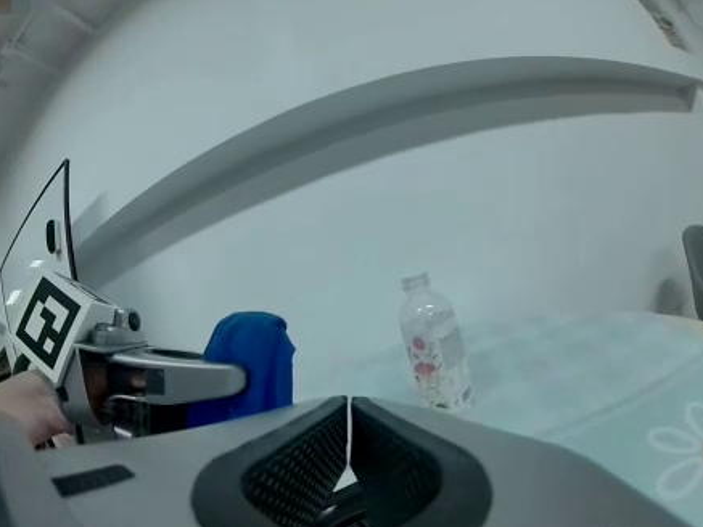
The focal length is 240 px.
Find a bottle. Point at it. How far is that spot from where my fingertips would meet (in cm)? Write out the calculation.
Where the fingertips would meet: pixel (338, 386), depth ≈ 10.7 cm
Bottle: pixel (430, 331), depth ≈ 31.6 cm
Ahead = object depth − fingertip depth = 31.6 − 10.7 = 20.9 cm
Right of the fingertips ≈ 11.0 cm
Down from the fingertips ≈ 2.7 cm
Straight-line distance = √(ahead² + right² + down²) = √(20.9² + 11.0² + 2.7²) = 23.8 cm
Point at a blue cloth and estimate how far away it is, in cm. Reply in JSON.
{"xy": [254, 343], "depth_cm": 18.6}
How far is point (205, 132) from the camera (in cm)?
59.2
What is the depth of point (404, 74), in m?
0.542
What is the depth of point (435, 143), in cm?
68.6
